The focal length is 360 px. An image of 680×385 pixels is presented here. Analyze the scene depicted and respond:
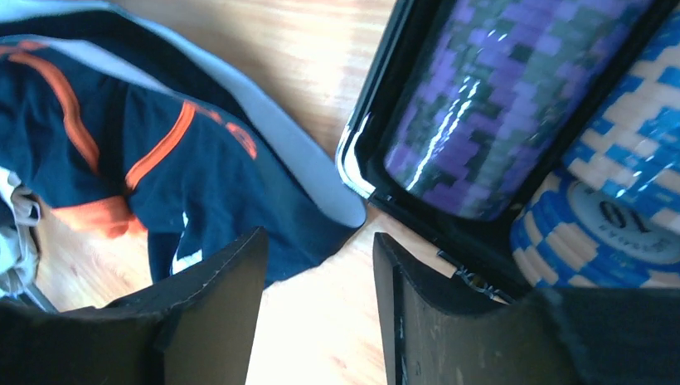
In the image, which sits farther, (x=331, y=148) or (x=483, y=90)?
(x=331, y=148)

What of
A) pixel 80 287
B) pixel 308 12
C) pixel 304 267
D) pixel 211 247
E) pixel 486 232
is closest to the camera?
pixel 486 232

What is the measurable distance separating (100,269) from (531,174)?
0.411 metres

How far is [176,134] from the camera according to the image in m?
0.207

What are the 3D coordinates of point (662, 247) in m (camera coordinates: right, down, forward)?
(0.069, 0.012, 0.077)

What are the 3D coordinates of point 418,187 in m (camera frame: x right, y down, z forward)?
(0.021, -0.001, 0.098)

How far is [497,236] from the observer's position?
0.099 m

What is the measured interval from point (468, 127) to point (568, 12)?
30 mm

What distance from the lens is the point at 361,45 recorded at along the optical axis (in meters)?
0.146

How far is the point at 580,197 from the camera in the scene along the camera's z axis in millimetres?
85

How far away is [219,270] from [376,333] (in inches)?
4.41

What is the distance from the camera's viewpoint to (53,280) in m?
0.463

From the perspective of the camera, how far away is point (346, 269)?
0.182 metres

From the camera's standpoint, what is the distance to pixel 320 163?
0.163 meters

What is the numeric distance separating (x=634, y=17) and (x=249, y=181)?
0.160 meters

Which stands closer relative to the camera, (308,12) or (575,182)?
(575,182)

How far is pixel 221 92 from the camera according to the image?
161 millimetres

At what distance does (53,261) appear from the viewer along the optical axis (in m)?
0.443

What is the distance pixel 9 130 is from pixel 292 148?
0.197 metres

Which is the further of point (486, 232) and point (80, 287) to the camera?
point (80, 287)

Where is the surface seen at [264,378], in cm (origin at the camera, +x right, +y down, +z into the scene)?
(-5.3, 13.1, 24.8)

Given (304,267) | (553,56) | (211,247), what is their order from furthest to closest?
(211,247) > (304,267) > (553,56)

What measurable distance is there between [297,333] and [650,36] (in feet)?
0.676
